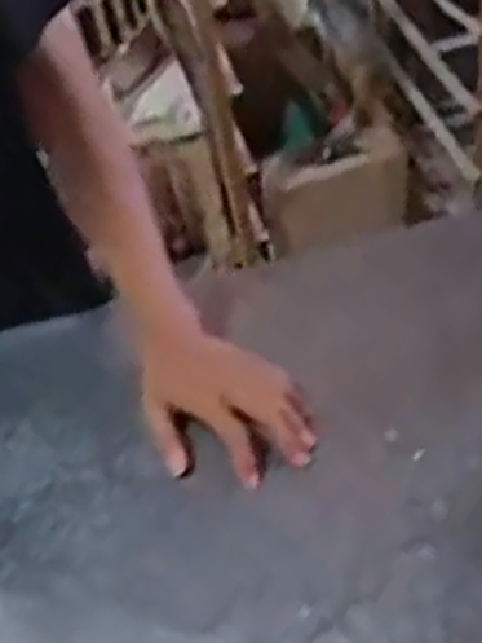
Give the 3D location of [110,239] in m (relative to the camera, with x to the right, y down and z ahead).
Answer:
(-0.105, -0.064, 0.856)

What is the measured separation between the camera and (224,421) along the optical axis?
2.730 feet

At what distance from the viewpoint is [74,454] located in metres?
0.871

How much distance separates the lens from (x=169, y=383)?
846 mm

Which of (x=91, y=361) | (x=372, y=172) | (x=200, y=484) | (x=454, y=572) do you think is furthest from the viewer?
(x=372, y=172)

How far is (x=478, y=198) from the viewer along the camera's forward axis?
1946 mm

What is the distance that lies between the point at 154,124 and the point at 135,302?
0.935 meters

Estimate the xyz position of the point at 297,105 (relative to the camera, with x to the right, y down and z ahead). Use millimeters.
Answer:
(118, -429, 2109)

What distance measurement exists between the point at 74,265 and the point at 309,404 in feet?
0.897

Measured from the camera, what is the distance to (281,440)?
0.828 m

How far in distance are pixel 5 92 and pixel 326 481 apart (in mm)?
409

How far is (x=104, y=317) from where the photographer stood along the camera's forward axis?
97.7 cm

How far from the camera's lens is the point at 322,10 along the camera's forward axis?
214.1cm

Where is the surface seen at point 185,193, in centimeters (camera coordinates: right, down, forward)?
(-9.5, -22.2, 185.0)

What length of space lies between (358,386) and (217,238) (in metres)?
1.032

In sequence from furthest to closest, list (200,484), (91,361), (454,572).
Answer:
(91,361), (200,484), (454,572)

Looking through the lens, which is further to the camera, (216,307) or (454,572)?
(216,307)

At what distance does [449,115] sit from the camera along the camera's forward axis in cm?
189.1

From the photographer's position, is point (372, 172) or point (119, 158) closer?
point (119, 158)

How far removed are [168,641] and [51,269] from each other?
38.6cm

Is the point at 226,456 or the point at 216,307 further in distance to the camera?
the point at 216,307

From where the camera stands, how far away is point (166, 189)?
1.907 metres

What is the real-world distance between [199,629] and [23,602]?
0.135 m
